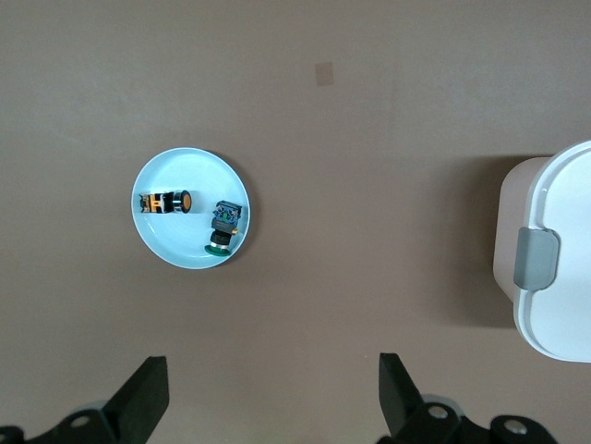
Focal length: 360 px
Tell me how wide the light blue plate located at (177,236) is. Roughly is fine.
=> about 19 cm
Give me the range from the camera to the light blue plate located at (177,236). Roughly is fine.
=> about 56 cm
